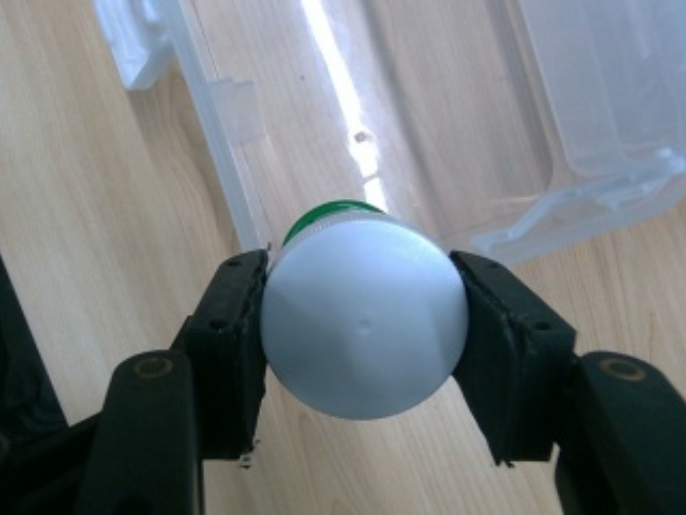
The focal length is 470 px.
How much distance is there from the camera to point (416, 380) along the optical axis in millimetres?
90

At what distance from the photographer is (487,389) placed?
0.08m

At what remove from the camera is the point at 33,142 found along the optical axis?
0.26m

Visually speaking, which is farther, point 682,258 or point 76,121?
point 682,258

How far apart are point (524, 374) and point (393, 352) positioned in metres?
0.02

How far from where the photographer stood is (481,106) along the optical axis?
0.28 meters

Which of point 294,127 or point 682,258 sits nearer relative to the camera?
point 294,127

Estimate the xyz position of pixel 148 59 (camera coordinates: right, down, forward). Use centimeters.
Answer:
(-8.2, -8.3, 19.1)

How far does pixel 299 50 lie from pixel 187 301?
16.0 centimetres

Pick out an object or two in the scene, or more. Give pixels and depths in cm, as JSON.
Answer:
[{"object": "white bottle", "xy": [361, 320], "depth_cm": 8.7}]

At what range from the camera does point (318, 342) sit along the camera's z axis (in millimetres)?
87

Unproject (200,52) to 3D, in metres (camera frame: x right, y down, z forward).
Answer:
(-0.082, -0.118, 0.263)

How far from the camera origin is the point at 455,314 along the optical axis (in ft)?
0.29

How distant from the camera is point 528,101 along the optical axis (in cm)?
28.5

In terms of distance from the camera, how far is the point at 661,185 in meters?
0.16

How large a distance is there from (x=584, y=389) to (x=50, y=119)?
29.4cm

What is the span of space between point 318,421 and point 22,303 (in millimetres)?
188

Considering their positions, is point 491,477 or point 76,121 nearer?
point 76,121
